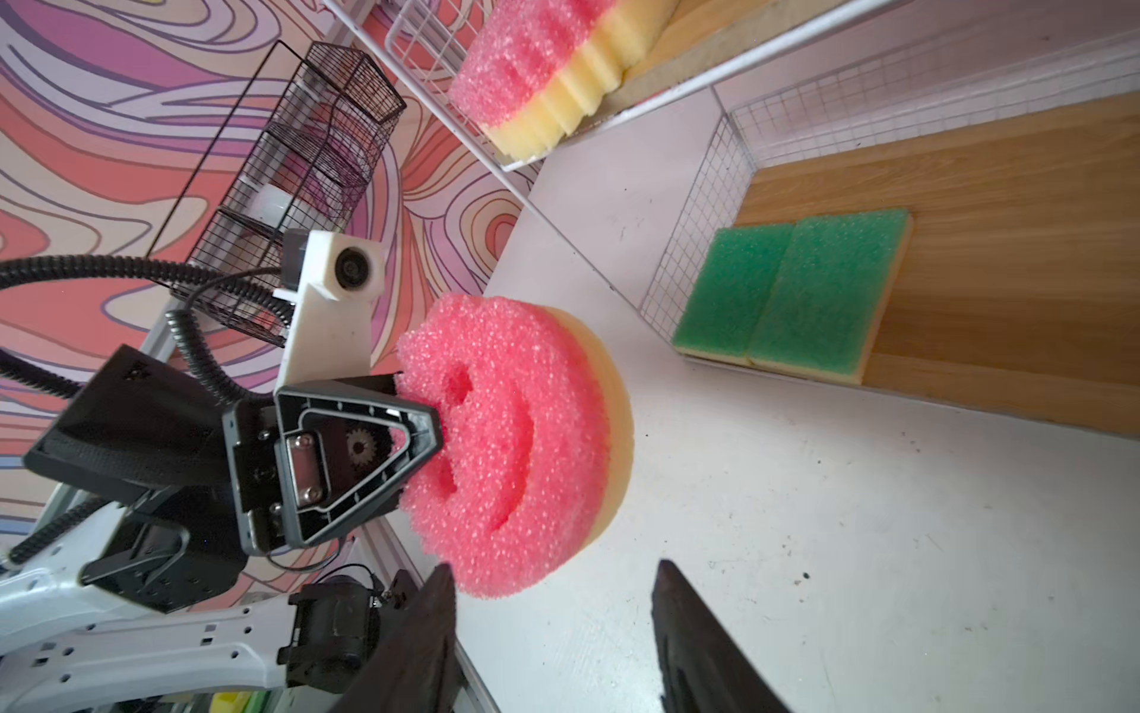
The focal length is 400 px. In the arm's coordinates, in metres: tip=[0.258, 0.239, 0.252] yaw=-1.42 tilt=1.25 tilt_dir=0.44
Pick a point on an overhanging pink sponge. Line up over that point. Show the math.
Overhanging pink sponge: at (500, 501)
Where the gripper would land: (821, 655)
Error right in the image ≈ -0.034 m
Error up in the image ≈ 0.029 m
Image right, in the arm's axes = (cos(yaw), sin(yaw)) = (cos(-1.42), sin(-1.42)) = (0.150, -0.989)
Image up, in the arm's axes = (-sin(yaw), cos(yaw)) = (0.989, 0.150)
Move = error right · image right + error up · image up = -0.034 · (0.150, -0.989) + 0.029 · (0.989, 0.150) = (0.024, 0.038) m
New position = tip + move = (0.258, 0.239) + (0.024, 0.038) = (0.282, 0.277) m
Length of the move = √(0.024² + 0.038²) = 0.045 m
Lined up before the move (within 0.02 m)? 0.045 ≥ 0.02, so no
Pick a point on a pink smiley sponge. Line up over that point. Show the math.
Pink smiley sponge: at (552, 53)
Where the gripper would land: (821, 655)
Error right in the image ≈ 0.038 m, after correcting for the viewing angle (in raw pixels, the point is left of the landing spot)
Error up in the image ≈ 0.147 m
Image right, in the arm's axes = (cos(yaw), sin(yaw)) = (cos(-1.42), sin(-1.42)) = (0.150, -0.989)
Image up, in the arm's axes = (-sin(yaw), cos(yaw)) = (0.989, 0.150)
Move = error right · image right + error up · image up = 0.038 · (0.150, -0.989) + 0.147 · (0.989, 0.150) = (0.151, -0.016) m
New position = tip + move = (0.258, 0.239) + (0.151, -0.016) = (0.409, 0.223) m
Length of the move = √(0.151² + (-0.016)²) = 0.152 m
Lined up before the move (within 0.02 m)? 0.152 ≥ 0.02, so no
